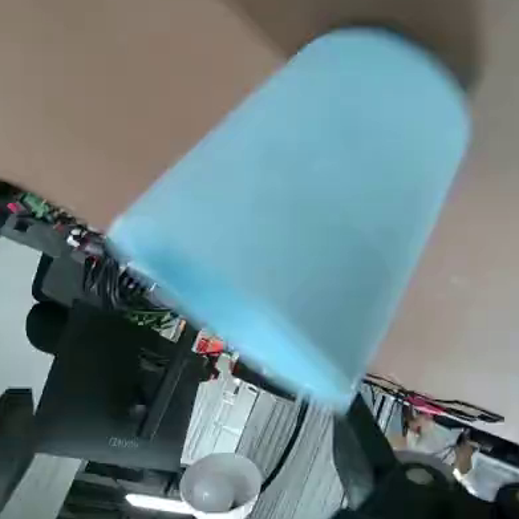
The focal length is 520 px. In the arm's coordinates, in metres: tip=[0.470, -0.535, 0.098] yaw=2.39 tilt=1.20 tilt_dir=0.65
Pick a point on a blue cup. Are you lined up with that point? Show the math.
Blue cup: pixel (299, 211)
Spot straight below the gripper: (314, 98)
Error right in the picture ≈ 0.010 m (as if seen from straight overhead; perspective puts the point's pixel left of the landing spot)
Error up in the picture ≈ 0.056 m (as if seen from straight overhead; perspective puts the point's pixel below the landing spot)
Picture right, in the arm's axes = (cos(yaw), sin(yaw)) = (cos(2.39), sin(2.39)) = (-0.731, 0.683)
Picture up, in the arm's axes = (-sin(yaw), cos(yaw)) = (-0.683, -0.731)
Move = error right * picture right + error up * picture up = 0.010 * (-0.731, 0.683) + 0.056 * (-0.683, -0.731) = (-0.046, -0.034) m
Target = tip + move = (0.470, -0.535) + (-0.046, -0.034) = (0.424, -0.569) m
Distance to move = sqrt((-0.046)^2 + (-0.034)^2) = 0.057 m
Lined up (within 0.02 m)? 0.057 >= 0.02, so no
